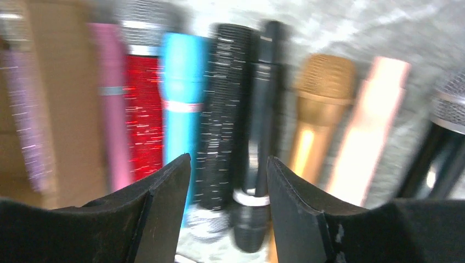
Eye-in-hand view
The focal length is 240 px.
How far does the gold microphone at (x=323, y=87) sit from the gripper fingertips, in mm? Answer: 101 mm.
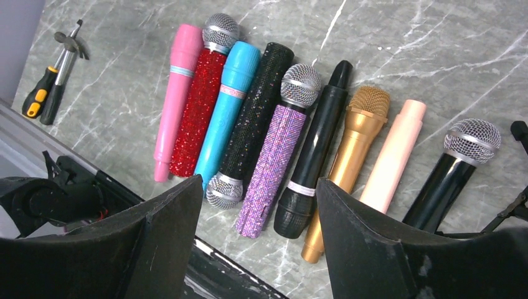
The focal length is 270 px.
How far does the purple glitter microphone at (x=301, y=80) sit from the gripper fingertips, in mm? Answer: 208 mm.
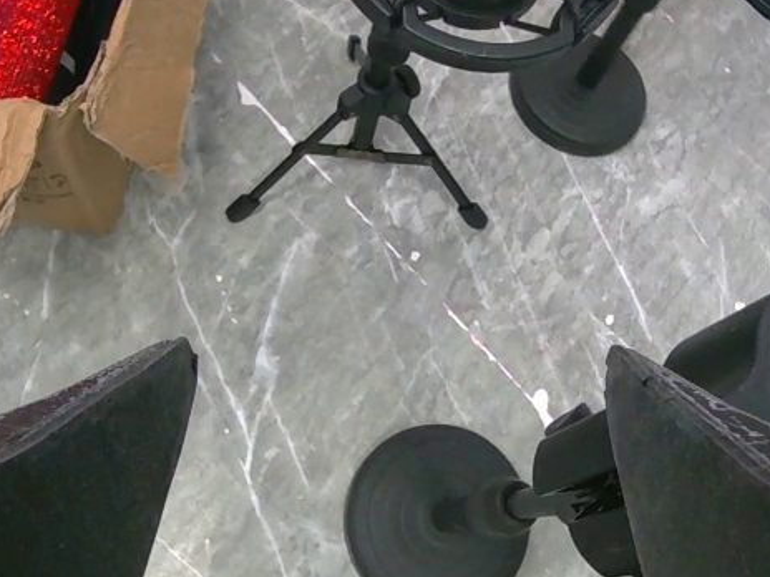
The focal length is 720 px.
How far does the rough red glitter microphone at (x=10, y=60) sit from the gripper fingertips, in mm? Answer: 292 mm.
